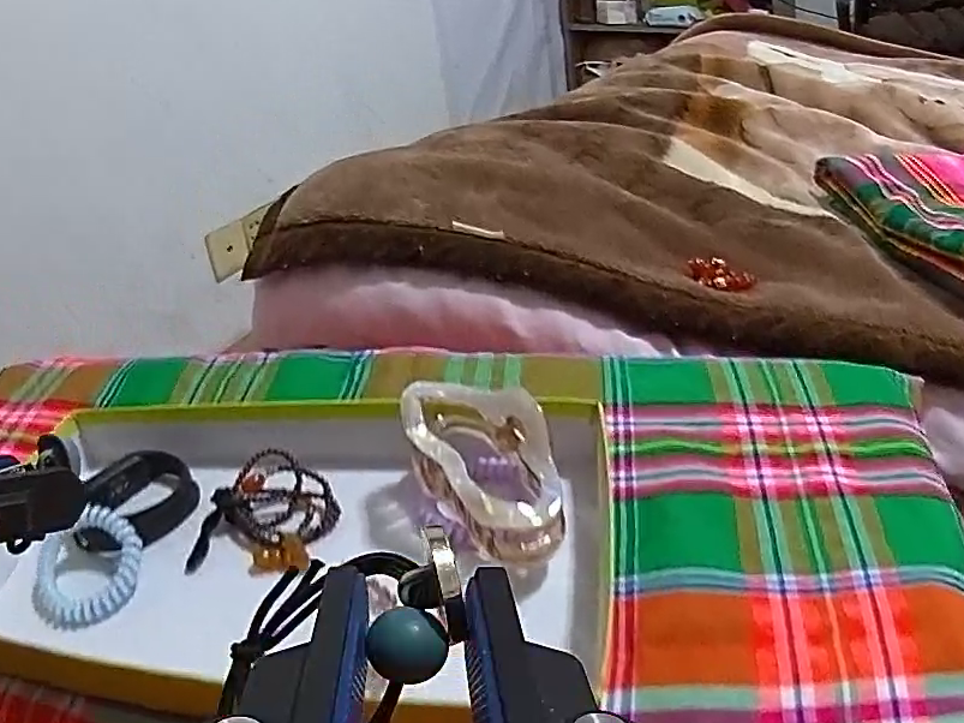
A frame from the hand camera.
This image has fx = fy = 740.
> Width of the teal bead please. Answer in centimetres.
Approx. 1.3 centimetres.
> Who is nearer to the camera, the sparkly clip at <524, 530> or the teal bead?
The teal bead.
